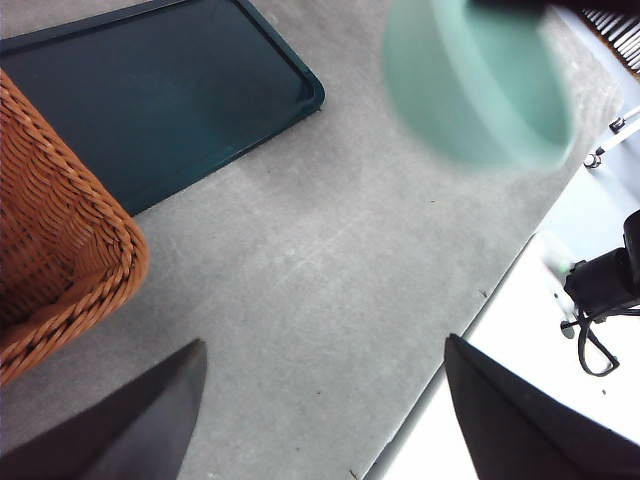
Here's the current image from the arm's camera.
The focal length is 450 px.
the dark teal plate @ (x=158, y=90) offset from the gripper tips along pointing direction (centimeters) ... 30
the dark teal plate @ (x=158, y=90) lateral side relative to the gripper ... left
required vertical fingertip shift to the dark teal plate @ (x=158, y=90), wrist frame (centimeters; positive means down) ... -6
